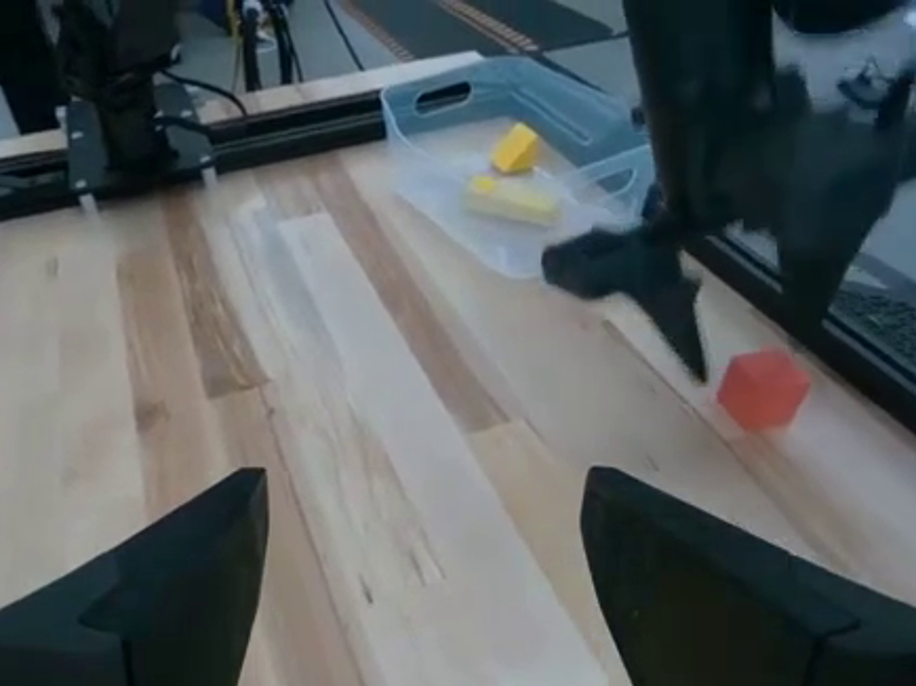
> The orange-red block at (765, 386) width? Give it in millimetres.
46 mm
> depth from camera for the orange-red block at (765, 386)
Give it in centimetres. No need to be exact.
37 cm
